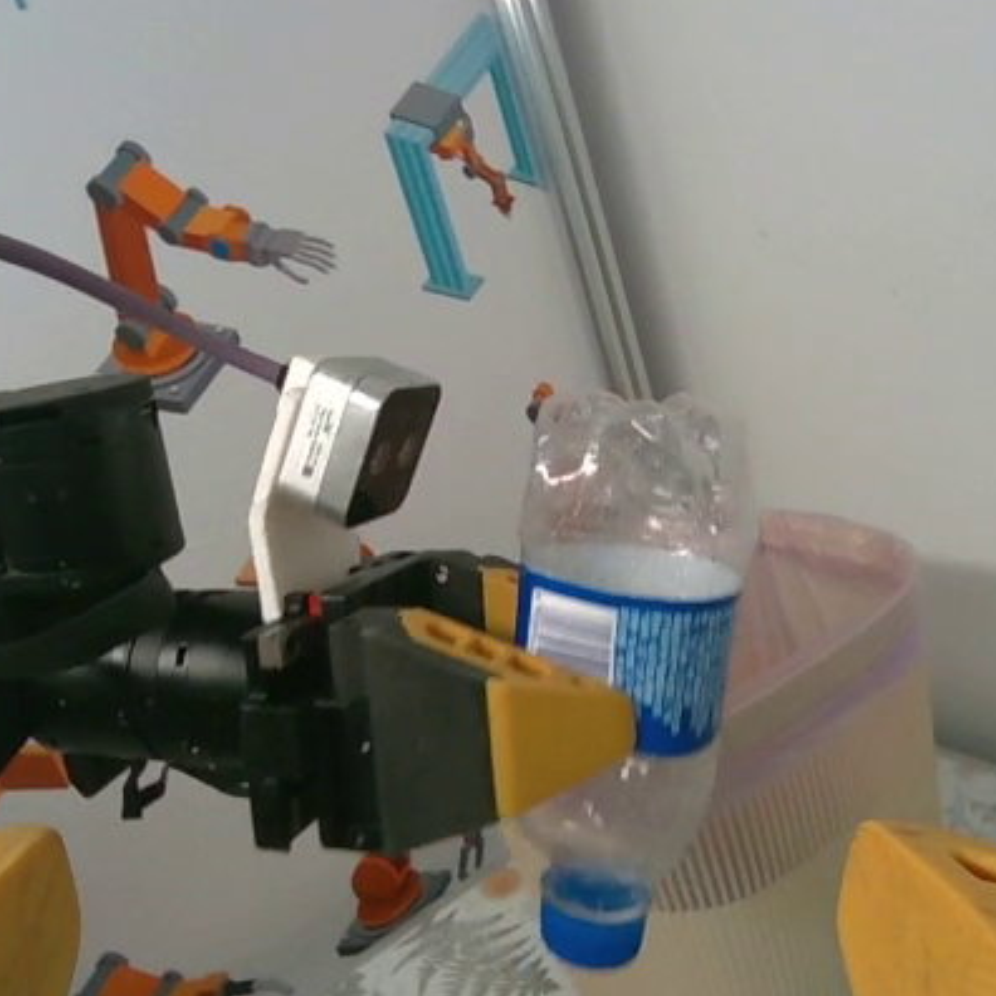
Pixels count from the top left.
The sideways correction needed to align the end effector with the blue-labelled bottle at (637, 504) is 45 millimetres to the right.
For the fingertips to be even with the blue-labelled bottle at (637, 504), the arm must advance 151 millimetres.
